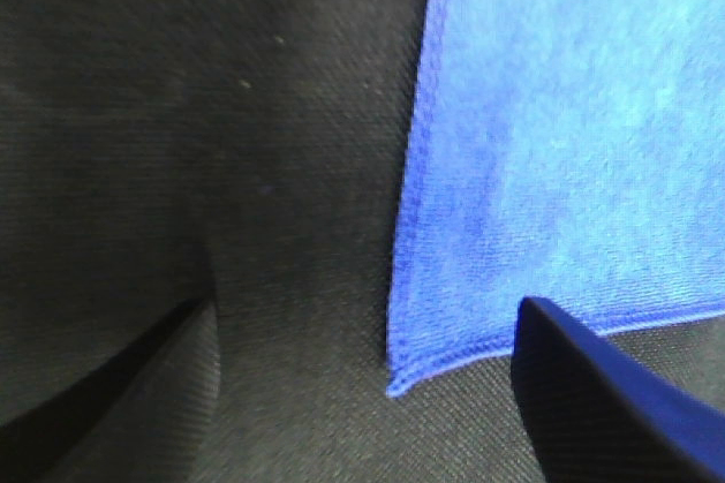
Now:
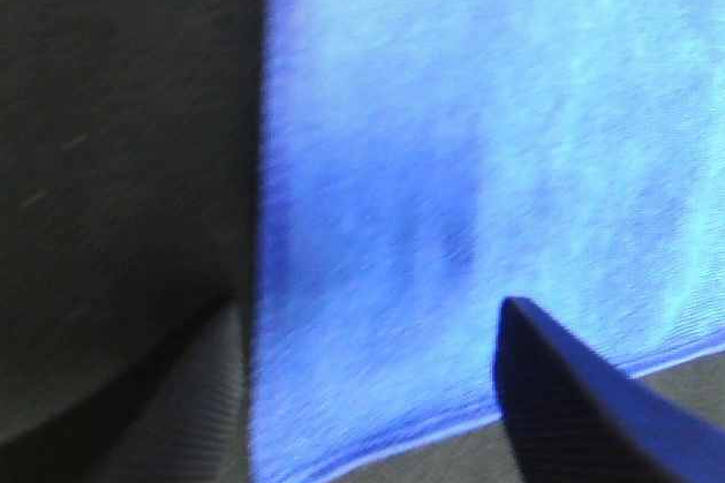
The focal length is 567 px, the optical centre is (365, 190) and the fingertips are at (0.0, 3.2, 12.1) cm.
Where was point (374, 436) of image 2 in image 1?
[484, 339]
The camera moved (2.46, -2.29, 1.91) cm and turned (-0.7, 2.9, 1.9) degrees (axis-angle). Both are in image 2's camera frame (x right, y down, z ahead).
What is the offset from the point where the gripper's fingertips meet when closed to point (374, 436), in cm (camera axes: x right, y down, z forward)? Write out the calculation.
In image 1: (484, 339)
Lens distortion: small
Corrected for the turn = (484, 339) rotated by (0.7, -2.9, -1.9) degrees = (459, 327)
Disparity in y = 327 - 436 = -109 px
Pixels from centre = 327 - 190 = 137 px
Depth = (focal length * move down - pixels from centre * move ahead) / disparity = (567 * (-2.29) - 137 * 1.91) / (-109) = (-1298.43 - 261.67) / (-109) = -1560.1 / (-109) = 14.3 cm
Right of the camera = (x - centre x) * depth / focal length = (374 - 365) * 14.3 / 567 = 0.2 cm
Down from the camera = (y - centre y) * depth / focal length = (436 - 190) * 14.3 / 567 = 6.2 cm
From the fingertips = (right, down, depth) - fingertips = (0.2, 6.2, 14.3) - (0.0, 3.2, 12.1) = (0.2, 3.0, 2.2) cm
Would closing now pinch that exact spot? no
